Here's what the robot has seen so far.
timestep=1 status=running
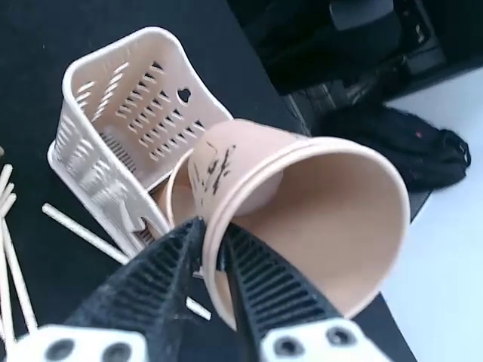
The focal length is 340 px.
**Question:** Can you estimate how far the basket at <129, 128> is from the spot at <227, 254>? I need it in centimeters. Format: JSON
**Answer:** {"estimate_cm": 23.4}

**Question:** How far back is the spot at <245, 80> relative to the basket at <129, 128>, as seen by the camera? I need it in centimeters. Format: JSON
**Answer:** {"estimate_cm": 9.9}

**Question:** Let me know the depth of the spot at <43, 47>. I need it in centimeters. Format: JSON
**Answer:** {"estimate_cm": 30.8}

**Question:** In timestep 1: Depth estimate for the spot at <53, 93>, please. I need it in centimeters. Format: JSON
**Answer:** {"estimate_cm": 30.7}

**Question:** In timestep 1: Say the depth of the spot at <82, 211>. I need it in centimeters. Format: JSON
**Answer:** {"estimate_cm": 30.6}

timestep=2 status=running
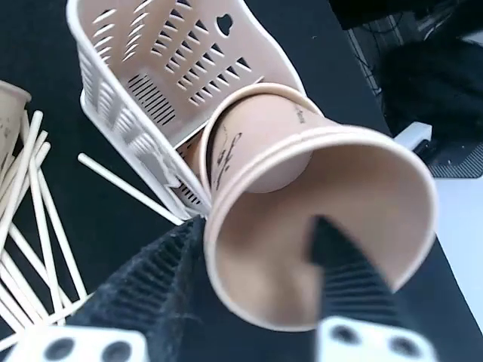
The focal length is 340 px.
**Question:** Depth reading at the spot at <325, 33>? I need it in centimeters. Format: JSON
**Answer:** {"estimate_cm": 35.9}

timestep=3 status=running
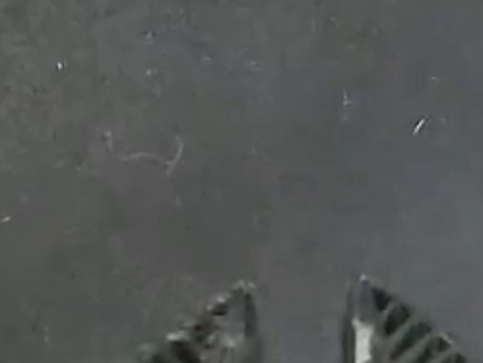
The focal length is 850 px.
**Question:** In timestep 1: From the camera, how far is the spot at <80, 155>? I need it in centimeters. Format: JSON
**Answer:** {"estimate_cm": 22.7}

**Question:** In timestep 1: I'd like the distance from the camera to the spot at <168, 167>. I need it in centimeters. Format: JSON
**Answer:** {"estimate_cm": 32.3}

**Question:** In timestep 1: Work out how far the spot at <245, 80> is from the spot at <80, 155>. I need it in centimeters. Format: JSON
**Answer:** {"estimate_cm": 24.5}

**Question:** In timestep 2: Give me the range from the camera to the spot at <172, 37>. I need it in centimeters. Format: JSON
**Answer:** {"estimate_cm": 24.1}

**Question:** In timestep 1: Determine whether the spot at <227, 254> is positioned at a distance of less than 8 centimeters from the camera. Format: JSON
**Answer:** {"estimate": false}

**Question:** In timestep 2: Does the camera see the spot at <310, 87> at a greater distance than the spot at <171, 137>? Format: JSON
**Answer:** {"estimate": true}

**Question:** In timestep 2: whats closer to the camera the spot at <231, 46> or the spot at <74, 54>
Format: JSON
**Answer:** {"estimate": "spot at <231, 46>"}

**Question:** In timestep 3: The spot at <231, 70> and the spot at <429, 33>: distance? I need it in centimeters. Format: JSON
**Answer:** {"estimate_cm": 5.3}

